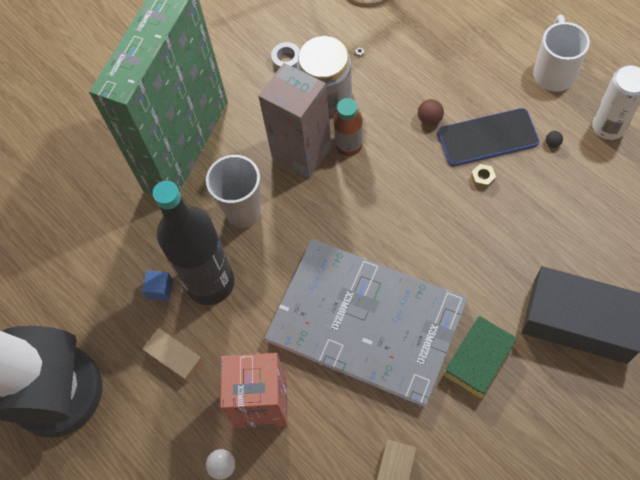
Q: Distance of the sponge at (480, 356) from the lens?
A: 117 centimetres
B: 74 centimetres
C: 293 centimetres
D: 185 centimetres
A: A
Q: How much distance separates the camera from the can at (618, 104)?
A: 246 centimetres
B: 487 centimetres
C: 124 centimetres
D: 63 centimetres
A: C
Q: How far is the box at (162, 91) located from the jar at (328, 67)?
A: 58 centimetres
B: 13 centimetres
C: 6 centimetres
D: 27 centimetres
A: D
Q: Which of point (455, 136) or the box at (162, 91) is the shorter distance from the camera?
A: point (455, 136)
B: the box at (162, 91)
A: B
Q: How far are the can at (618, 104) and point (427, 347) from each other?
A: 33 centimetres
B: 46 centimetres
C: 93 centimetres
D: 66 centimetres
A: B
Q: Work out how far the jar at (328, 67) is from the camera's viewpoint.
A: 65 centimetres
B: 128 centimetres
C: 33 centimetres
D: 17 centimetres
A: B
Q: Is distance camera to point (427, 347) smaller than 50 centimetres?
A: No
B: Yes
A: A
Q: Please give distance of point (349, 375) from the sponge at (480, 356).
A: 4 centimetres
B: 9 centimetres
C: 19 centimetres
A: C
